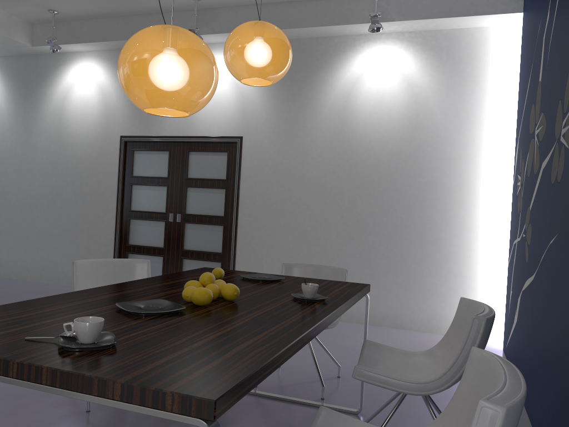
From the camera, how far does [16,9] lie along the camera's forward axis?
20.0 feet

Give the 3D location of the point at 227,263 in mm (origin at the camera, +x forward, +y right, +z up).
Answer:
(5989, -692, -604)

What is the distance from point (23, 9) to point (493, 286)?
6363 millimetres

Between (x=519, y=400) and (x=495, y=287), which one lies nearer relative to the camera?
(x=519, y=400)

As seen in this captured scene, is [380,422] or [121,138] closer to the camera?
[380,422]

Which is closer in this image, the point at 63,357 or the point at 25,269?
the point at 63,357

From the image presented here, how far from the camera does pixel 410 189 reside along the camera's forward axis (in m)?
5.27

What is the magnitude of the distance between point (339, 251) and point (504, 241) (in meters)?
1.71

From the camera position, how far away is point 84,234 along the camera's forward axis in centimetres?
666

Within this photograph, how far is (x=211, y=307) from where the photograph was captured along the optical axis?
201 cm

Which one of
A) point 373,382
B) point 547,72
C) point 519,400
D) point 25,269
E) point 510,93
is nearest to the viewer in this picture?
point 519,400

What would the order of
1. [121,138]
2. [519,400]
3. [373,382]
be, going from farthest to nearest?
[121,138] > [373,382] > [519,400]

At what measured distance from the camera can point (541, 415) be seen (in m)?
2.67

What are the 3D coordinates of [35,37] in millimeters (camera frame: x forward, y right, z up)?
(6607, -3341, 2358)

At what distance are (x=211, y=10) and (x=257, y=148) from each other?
1.69 m

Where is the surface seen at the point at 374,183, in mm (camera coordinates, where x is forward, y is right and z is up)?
(5401, 984, 332)

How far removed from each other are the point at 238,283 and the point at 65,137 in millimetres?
5147

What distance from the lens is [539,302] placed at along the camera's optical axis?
2914mm

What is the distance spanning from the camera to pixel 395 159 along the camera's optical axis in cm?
533

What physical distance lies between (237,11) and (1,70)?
3.92 m

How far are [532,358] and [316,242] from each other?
287cm

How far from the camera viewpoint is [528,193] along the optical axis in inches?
144

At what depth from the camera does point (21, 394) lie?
117 inches
